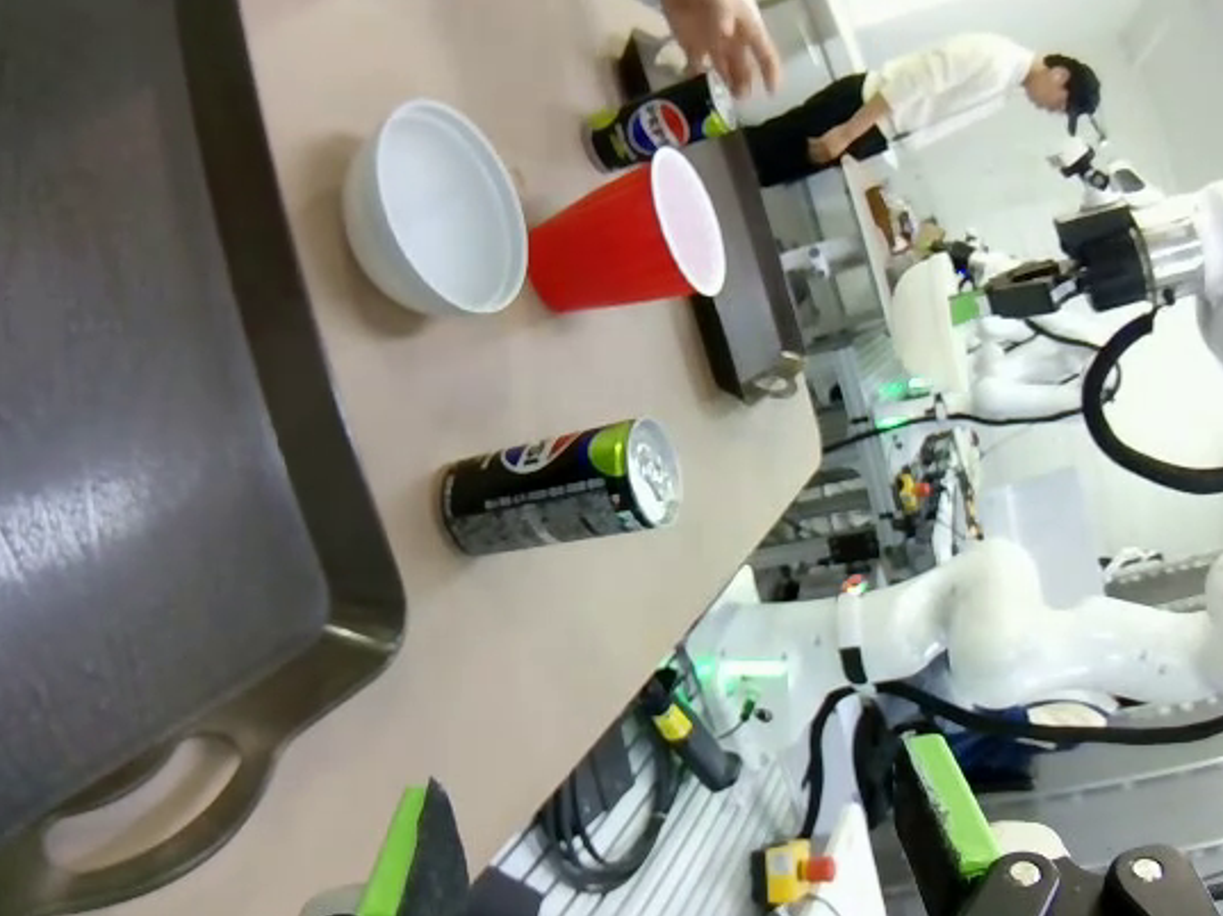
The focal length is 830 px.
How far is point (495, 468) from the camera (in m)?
0.412
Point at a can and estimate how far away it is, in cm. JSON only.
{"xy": [600, 481], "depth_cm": 37.7}
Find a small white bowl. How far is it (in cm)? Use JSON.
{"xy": [431, 206], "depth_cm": 44.1}
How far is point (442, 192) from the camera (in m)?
0.442
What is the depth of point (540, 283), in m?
0.554
